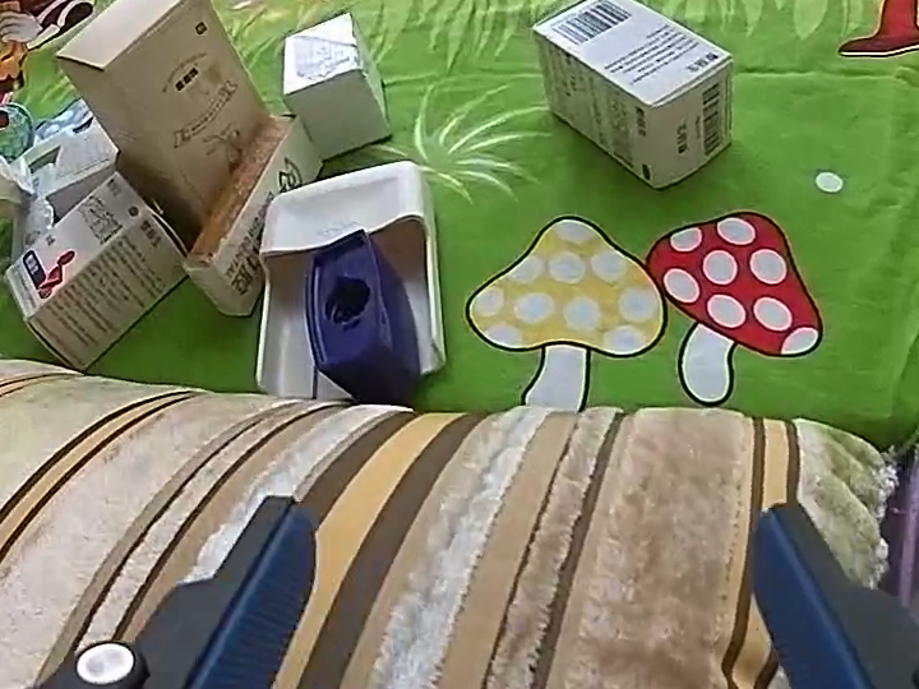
Along the horizontal axis of the image, is the white barcode box at (636, 102) left or right of the striped cushion at (333, 657)? right
To reach the striped cushion at (333, 657), which vertical direction in the picture must the green cartoon cloth at (908, 172) travel? down
Which direction, right or left, would a robot push the striped cushion at (333, 657) to get it to the green cartoon cloth at (908, 172)? right
If the striped cushion at (333, 657) were pushed to the tan carton at (167, 109), would it move closer to the viewer or farther from the viewer? farther
The tan carton at (167, 109) is the destination. Which way should the white tray at (350, 199) be pushed: left or right? left
